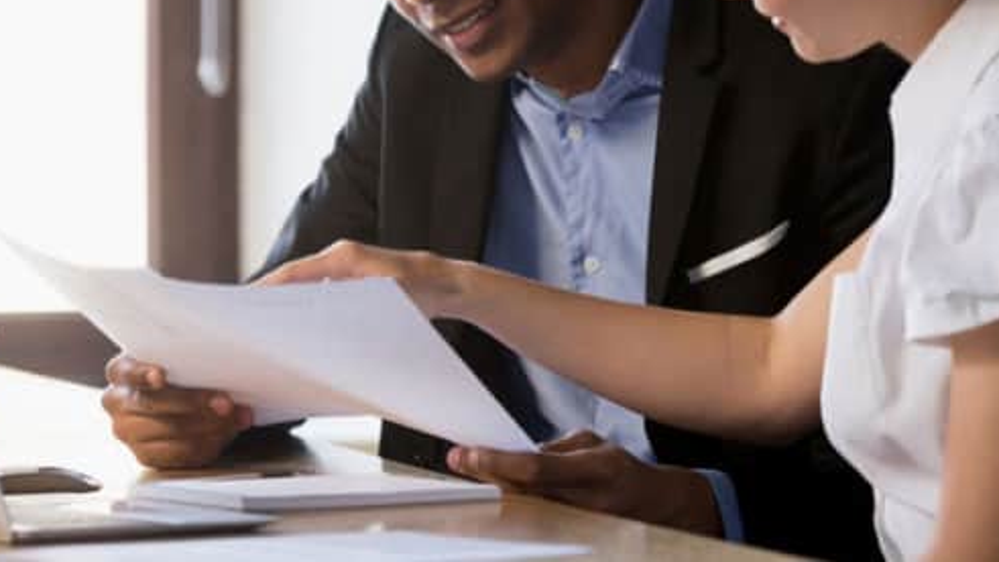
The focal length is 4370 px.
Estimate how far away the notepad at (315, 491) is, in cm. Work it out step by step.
Edge pixels: (137, 498), (497, 489)
Physical span ≈ 29.3 cm
Apparent span = √((497 − 137)² + (498 − 489)²) = 360 px
Depth = focal length × physical span / apparent span = 4370 × 29.3 / 360 = 355.7 cm
